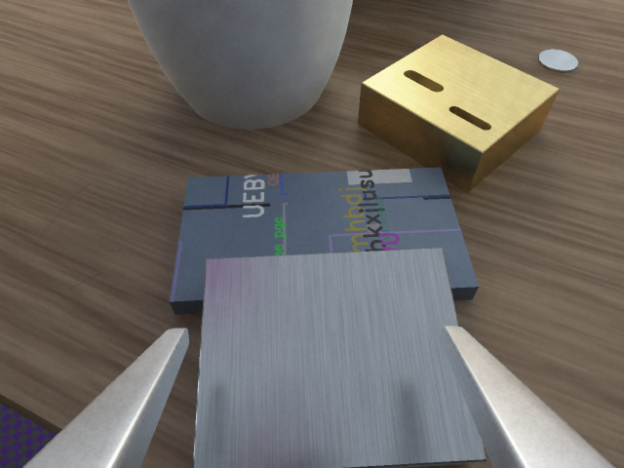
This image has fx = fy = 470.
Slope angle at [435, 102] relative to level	0 deg
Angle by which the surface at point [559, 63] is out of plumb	90 deg
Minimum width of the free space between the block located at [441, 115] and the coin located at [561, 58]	57 mm
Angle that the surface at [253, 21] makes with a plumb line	3 deg
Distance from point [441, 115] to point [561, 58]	136 mm
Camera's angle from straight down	38 deg
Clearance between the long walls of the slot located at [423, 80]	8 mm
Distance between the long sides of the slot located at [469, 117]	6 mm
